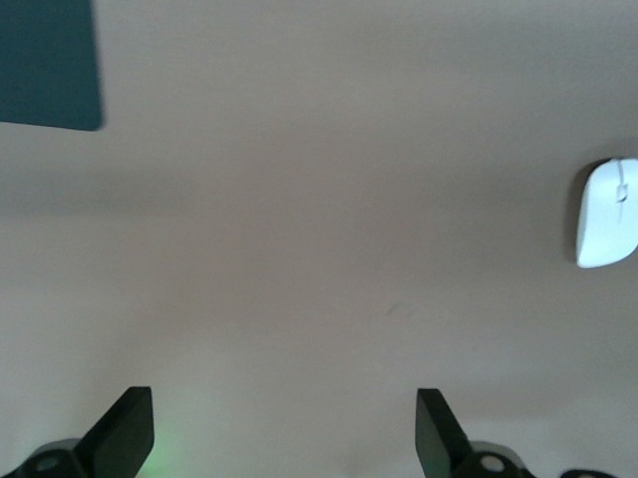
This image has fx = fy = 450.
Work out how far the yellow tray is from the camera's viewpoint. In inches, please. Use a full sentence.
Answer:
This image doesn't seem to have a yellow tray in it.
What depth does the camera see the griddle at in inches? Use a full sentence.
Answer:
I don't see the griddle anywhere in the frame.
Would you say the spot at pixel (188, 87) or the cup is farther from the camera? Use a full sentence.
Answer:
This photo doesn't show any cup.
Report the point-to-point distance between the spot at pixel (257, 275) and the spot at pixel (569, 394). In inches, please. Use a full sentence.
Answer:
The distance from the spot at pixel (257, 275) to the spot at pixel (569, 394) is 16.6 in.
